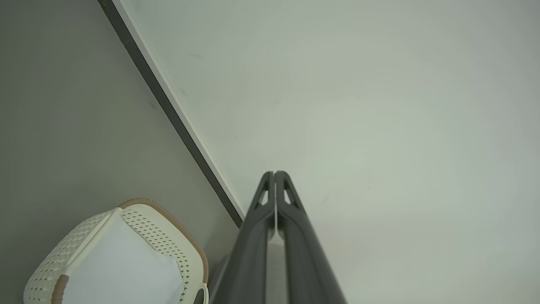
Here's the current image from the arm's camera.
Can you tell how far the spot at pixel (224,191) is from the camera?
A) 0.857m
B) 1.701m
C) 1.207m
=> A
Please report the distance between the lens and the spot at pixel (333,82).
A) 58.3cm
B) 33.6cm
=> A
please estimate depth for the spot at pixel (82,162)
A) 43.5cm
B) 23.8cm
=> A
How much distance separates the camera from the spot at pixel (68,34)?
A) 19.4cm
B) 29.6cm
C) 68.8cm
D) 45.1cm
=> D
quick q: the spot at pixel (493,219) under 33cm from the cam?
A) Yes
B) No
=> B
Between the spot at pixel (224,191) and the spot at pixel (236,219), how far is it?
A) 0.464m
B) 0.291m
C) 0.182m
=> C
